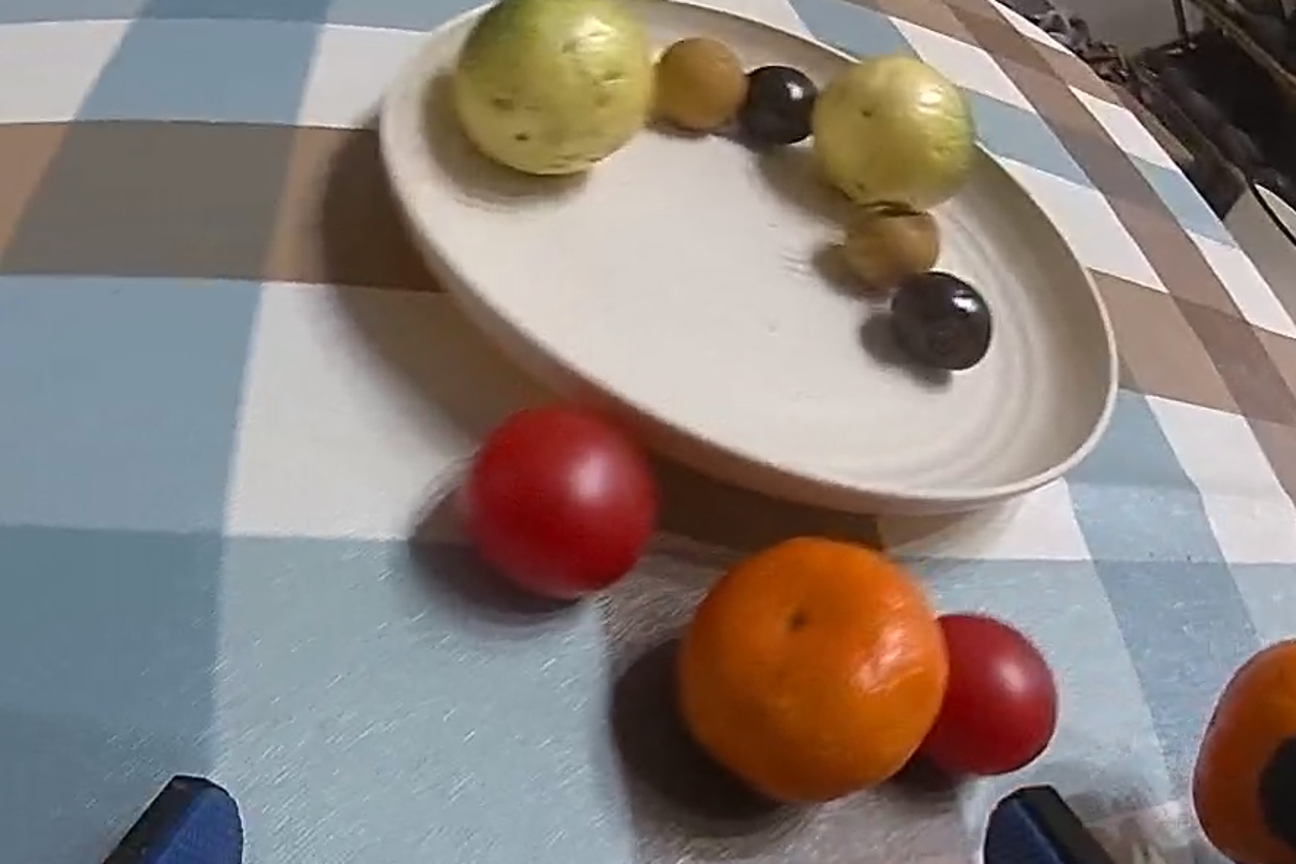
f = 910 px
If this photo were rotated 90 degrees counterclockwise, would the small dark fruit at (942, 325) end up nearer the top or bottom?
Top.

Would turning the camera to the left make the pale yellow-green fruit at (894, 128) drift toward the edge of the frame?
Yes.

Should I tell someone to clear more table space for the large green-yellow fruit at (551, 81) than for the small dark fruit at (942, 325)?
Yes.

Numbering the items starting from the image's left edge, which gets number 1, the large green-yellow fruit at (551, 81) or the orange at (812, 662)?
The large green-yellow fruit.

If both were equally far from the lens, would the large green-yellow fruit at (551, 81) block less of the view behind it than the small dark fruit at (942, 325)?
No.

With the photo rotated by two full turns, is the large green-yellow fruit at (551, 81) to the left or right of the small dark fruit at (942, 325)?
Left.

